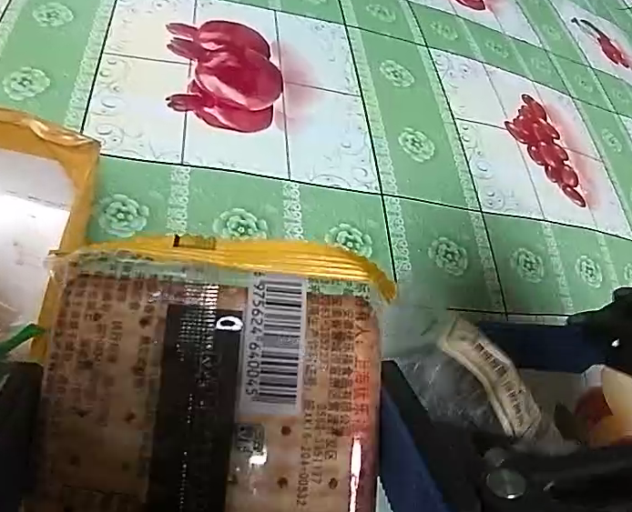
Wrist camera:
How far back from the lens is pixel column 187, row 6 in centimetres? about 29.1 cm
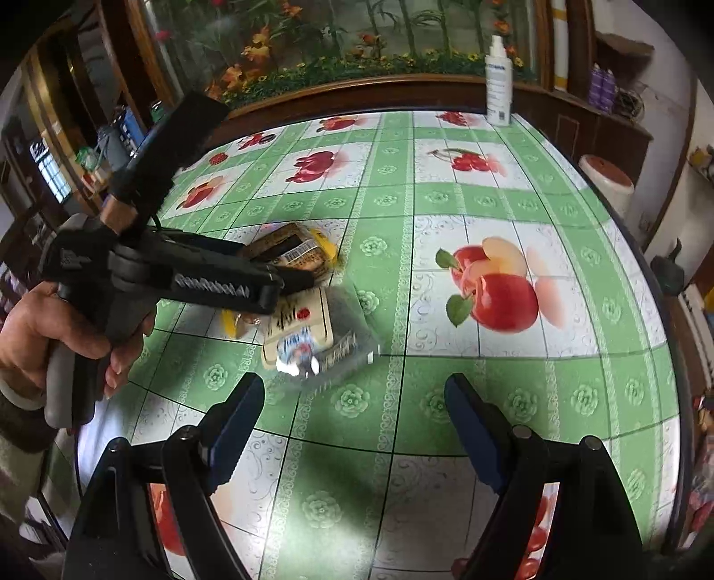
How far back from the lens is pixel column 393, row 264 in centimetres? about 20.5 cm
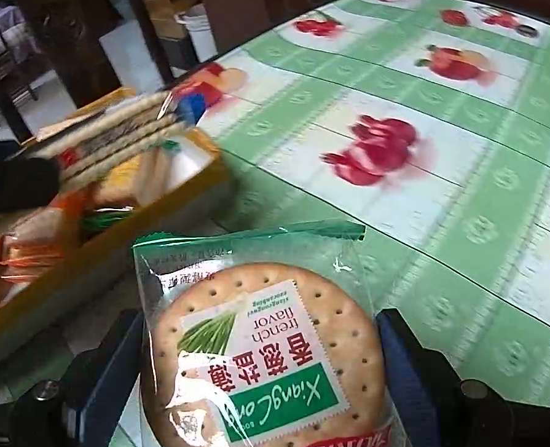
How far back from the lens is pixel column 218, row 276 in centimetres? about 11.9 cm
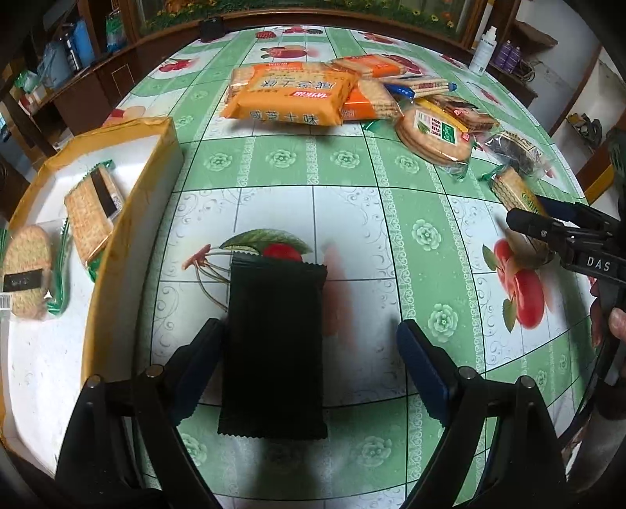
How far back from the lens is pixel column 251, row 413 in centimetres? about 9.1 cm
